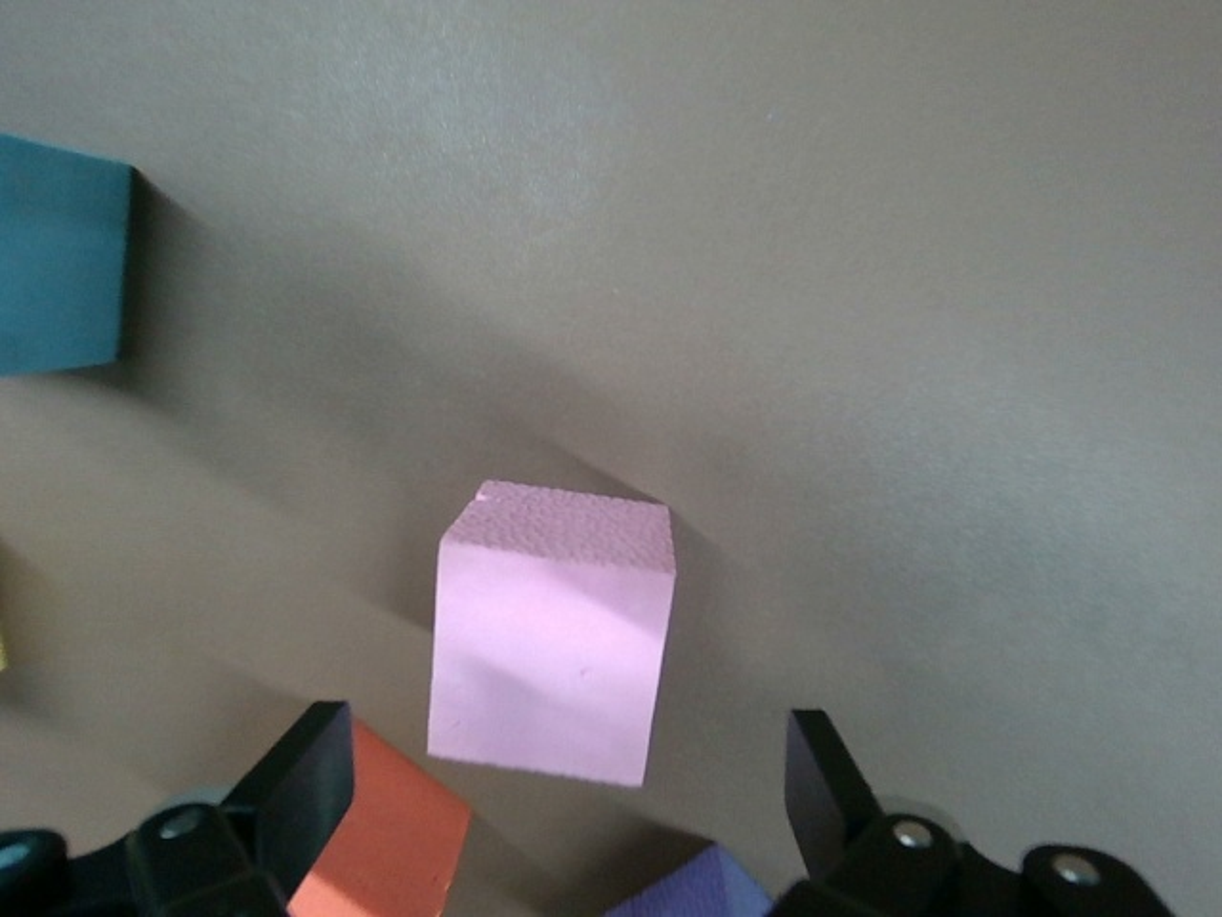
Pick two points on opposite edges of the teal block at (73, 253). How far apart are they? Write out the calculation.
Physical span: about 6.0 cm
Opposite edges: (73, 151), (73, 369)
Apparent span = 369 - 151 = 218 px
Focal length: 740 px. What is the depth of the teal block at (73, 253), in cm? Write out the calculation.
Distance from the camera = focal length * physical span / apparent span = 740 * 6.0 / 218 = 20.4 cm
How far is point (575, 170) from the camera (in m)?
0.216
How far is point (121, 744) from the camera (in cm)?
26.8
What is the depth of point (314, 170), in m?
0.217
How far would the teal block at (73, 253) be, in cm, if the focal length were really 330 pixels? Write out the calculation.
Distance from the camera = focal length * physical span / apparent span = 330 * 6.0 / 218 = 9.1 cm
